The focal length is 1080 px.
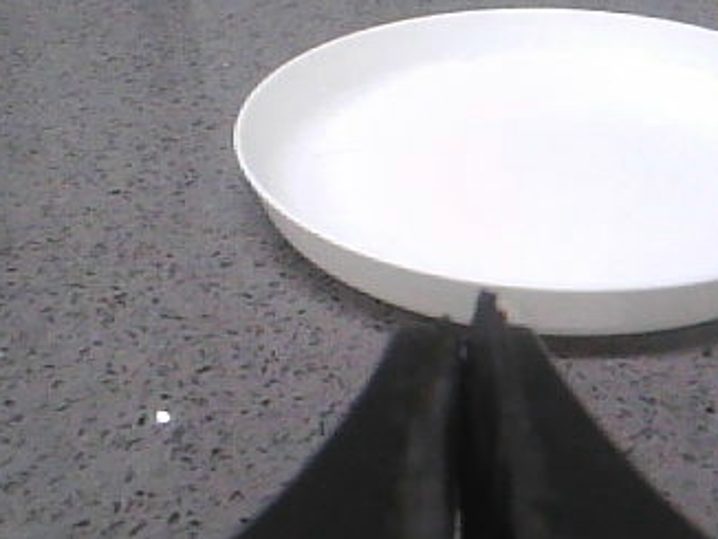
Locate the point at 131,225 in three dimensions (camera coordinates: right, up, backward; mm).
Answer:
(-62, 13, -305)

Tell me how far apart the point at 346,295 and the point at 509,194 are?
0.218ft

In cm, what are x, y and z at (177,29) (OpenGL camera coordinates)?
(-7.4, 9.8, -44.4)

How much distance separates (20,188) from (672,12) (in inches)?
10.81

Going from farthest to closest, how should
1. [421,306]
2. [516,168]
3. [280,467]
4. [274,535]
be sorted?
[516,168] > [421,306] > [280,467] > [274,535]

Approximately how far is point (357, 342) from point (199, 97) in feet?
0.523

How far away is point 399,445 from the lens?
93 mm

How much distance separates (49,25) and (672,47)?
25.2 centimetres

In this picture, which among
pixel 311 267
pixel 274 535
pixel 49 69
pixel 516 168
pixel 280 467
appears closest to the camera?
pixel 274 535

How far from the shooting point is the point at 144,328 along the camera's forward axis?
26.2 cm

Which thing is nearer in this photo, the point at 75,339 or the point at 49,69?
the point at 75,339

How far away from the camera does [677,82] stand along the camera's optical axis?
1.182ft

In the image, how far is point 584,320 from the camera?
0.241 meters

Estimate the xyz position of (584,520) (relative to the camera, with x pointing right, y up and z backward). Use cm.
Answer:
(1.6, -1.8, -8.0)

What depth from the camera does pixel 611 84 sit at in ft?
1.212

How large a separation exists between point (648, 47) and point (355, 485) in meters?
0.319

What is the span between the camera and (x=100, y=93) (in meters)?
0.388

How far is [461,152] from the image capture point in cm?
33.3

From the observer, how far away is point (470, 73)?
381 mm

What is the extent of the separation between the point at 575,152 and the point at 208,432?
155 mm

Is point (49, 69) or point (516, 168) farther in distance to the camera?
point (49, 69)

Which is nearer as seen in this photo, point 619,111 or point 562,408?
point 562,408

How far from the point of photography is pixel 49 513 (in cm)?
21.3
